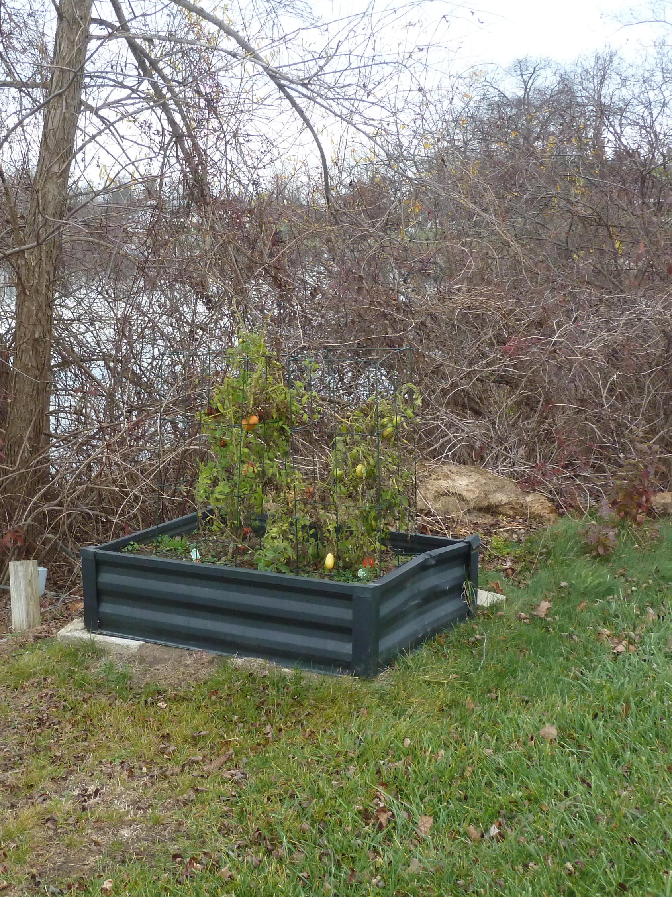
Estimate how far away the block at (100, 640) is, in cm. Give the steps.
Edges: (62, 627), (141, 646)
Physical size ≈ 30.9 cm
Apparent size = √((141 - 62)² + (646 - 627)²) = 81 px
Focal length ≈ 1280 px
Depth = focal length · physical size / apparent size = 1280 · 30.9 / 81 = 488.3 cm
